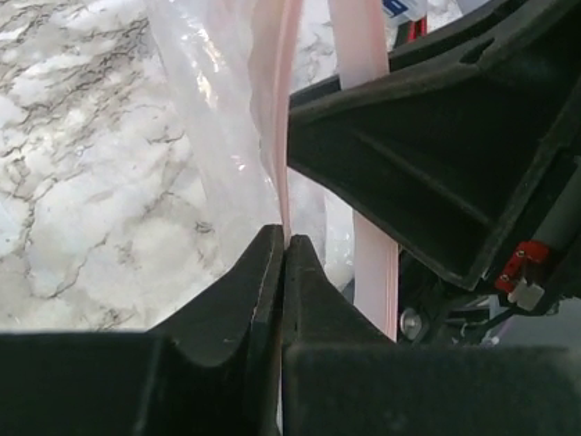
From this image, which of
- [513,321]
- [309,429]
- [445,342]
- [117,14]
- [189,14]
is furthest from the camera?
[513,321]

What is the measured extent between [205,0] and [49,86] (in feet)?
0.448

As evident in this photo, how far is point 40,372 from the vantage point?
3.4 cm

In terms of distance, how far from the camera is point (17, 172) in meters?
0.331

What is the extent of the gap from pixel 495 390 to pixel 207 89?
0.404 meters

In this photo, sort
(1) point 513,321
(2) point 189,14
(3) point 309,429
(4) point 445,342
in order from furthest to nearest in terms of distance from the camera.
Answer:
(1) point 513,321, (4) point 445,342, (2) point 189,14, (3) point 309,429

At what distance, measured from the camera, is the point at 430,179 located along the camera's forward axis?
0.476 feet

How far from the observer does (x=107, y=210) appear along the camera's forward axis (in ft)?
1.194

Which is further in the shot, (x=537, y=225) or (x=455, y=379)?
(x=537, y=225)

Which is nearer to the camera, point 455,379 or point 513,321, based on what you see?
point 455,379

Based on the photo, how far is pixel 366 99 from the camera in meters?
0.145

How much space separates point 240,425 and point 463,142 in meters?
0.099

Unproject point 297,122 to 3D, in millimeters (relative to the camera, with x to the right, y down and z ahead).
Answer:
(2, -29, 163)

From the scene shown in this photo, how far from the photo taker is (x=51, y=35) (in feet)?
1.157

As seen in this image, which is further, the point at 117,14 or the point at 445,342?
the point at 445,342

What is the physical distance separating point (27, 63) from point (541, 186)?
32.4 centimetres

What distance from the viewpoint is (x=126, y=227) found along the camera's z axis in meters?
0.371

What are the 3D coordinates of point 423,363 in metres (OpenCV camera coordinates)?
(0.008, 0.009, 0.033)

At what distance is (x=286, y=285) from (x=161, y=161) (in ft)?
1.002

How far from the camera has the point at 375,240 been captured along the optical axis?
0.179m

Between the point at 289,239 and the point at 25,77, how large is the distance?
0.916ft

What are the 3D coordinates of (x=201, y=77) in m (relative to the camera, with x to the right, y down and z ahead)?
(-0.068, -0.108, 0.413)

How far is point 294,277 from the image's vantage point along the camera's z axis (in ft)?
0.353
